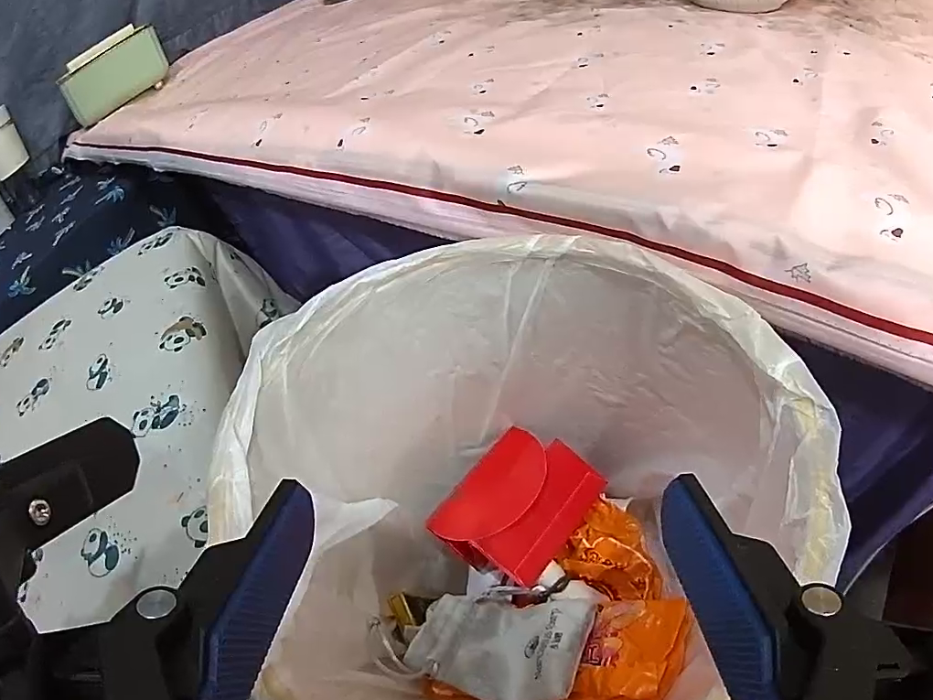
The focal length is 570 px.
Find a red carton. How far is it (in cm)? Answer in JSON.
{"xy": [517, 506], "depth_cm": 32.5}
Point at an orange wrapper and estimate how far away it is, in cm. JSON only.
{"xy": [608, 556], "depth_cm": 32.0}
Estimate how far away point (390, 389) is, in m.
0.32
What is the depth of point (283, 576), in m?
0.09
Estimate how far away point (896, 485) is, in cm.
41.8
